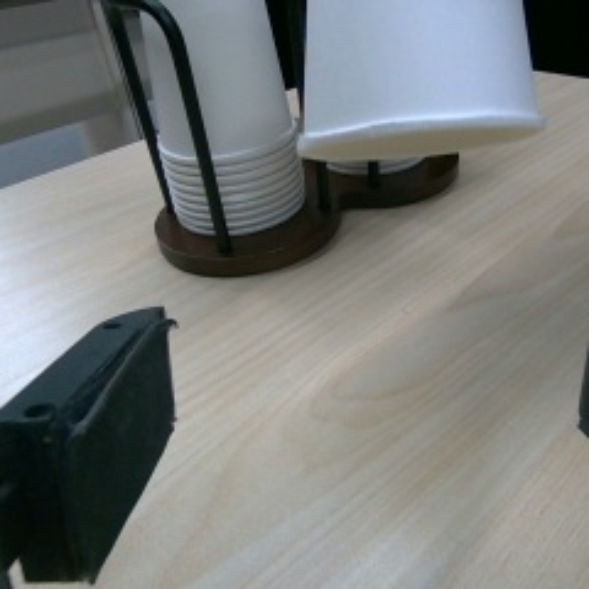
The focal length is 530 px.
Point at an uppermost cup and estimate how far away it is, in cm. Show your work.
Pixel: (418, 69)
Opposite edges: (305, 80), (531, 80)
Span in pixels = 531 − 305 = 226 px
Real span ≈ 6.5 cm
Depth = focal length × real span ÷ span in pixels = 530 × 6.5 ÷ 226 = 15.2 cm
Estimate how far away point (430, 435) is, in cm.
18.3
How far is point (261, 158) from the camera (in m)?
0.263
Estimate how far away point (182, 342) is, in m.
0.234
